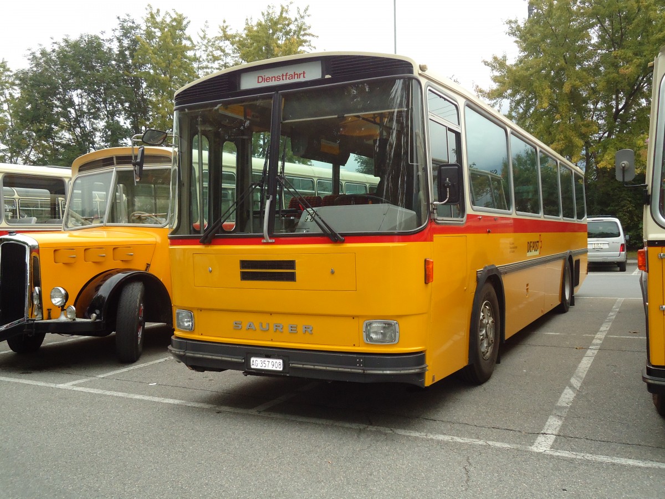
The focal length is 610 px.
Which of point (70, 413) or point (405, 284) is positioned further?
point (70, 413)

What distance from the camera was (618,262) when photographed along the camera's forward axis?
68.0ft

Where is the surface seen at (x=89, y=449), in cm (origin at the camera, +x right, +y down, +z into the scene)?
(-178, 146, 445)

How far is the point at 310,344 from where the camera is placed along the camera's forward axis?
15.9 ft

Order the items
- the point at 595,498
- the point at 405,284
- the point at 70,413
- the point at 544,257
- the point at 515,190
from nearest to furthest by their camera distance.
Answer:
the point at 595,498, the point at 405,284, the point at 70,413, the point at 515,190, the point at 544,257

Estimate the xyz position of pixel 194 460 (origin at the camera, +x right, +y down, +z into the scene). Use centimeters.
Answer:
(-95, 145, 420)

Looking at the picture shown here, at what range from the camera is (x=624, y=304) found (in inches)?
480

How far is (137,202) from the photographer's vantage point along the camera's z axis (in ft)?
28.4

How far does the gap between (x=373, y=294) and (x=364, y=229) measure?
19.6 inches

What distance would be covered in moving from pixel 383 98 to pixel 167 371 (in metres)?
4.24

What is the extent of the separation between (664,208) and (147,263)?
6.20 metres

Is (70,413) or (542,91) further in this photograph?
(542,91)

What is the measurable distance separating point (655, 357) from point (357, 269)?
6.96 feet

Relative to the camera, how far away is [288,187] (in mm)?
4961

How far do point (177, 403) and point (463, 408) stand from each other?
262 centimetres

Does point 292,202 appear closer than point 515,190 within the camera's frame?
Yes

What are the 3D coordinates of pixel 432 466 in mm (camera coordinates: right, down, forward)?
(661, 1434, 4027)

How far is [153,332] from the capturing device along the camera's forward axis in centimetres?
1015

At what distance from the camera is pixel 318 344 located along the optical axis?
481 cm

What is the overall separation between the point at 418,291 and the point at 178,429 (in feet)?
7.29

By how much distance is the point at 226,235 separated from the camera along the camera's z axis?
16.9 ft

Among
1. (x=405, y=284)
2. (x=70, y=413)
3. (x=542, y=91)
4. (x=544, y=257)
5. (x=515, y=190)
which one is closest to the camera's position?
(x=405, y=284)

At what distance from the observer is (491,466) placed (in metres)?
4.01
